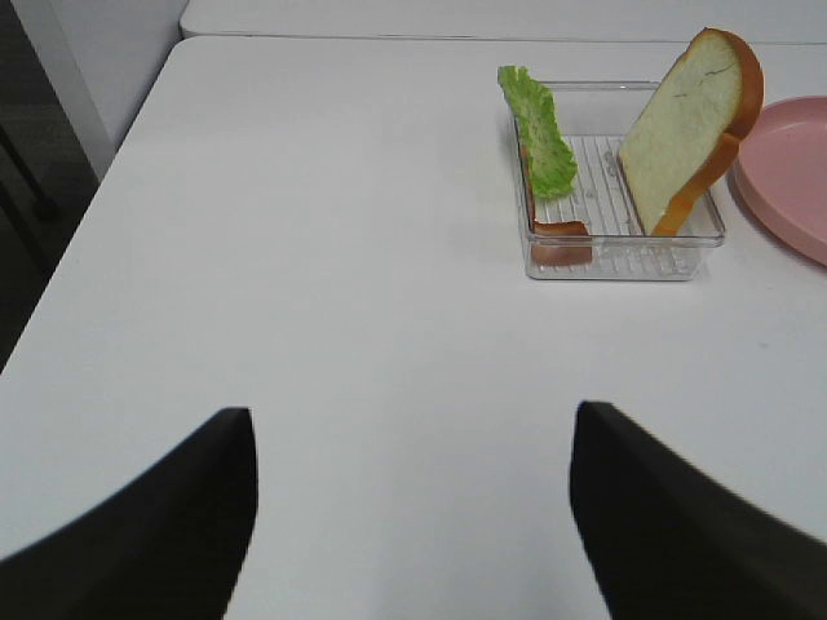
To push the bread at (681, 142) away from the lettuce at (552, 167), should I put my hand on the right or left side of the bread at (681, 142), as seen from the camera? left
Which is horizontally closer to the right edge of the image, the lettuce at (552, 167) or the bread at (681, 142)? the bread
